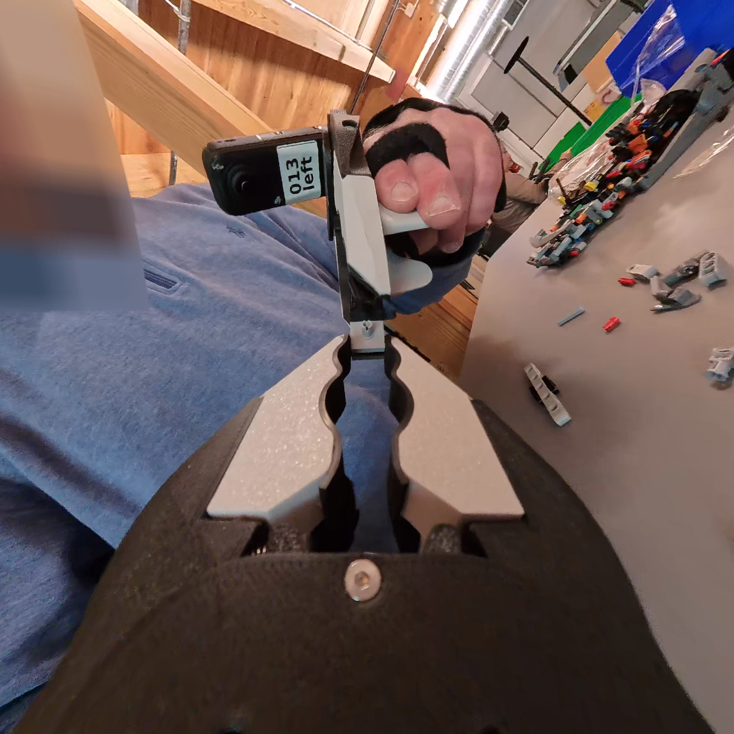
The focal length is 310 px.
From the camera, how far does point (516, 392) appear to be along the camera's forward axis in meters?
0.271

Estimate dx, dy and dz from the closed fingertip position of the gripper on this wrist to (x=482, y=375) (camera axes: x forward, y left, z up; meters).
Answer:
(0.204, -0.133, -0.025)

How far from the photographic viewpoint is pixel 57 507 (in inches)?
8.75

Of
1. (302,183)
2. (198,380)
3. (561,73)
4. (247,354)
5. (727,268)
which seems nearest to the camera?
(727,268)

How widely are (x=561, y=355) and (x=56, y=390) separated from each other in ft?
1.262

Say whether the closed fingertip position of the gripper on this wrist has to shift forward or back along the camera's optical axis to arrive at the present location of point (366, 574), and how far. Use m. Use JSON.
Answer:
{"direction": "back", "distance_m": 0.100}

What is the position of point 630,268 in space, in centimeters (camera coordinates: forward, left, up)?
(23.7, -20.3, 7.6)

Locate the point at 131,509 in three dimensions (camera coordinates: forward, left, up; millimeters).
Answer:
(224, 171, -104)

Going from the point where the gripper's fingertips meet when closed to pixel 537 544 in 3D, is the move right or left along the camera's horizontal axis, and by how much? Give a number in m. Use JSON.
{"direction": "right", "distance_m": 0.032}

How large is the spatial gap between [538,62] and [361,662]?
7.438 meters

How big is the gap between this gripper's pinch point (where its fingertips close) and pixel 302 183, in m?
0.156

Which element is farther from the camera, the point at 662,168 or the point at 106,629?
the point at 662,168

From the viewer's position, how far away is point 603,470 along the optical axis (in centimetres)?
15.5

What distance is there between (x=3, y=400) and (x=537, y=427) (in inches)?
14.69

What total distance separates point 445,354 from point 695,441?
779mm

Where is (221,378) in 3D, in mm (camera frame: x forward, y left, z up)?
(260, 123, -10)

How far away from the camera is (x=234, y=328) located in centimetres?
28.3

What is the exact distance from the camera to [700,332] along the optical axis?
0.527 ft

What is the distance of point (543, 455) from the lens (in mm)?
196

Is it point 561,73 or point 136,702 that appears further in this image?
point 561,73

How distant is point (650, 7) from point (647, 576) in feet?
2.656

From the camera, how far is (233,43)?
2510 millimetres

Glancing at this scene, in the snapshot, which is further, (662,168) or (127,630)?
(662,168)

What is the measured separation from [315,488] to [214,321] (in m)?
0.257

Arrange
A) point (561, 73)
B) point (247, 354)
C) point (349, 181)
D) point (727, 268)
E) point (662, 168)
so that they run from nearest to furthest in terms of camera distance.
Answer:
1. point (349, 181)
2. point (727, 268)
3. point (247, 354)
4. point (662, 168)
5. point (561, 73)

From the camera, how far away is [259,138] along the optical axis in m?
0.205

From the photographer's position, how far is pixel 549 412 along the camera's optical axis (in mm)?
220
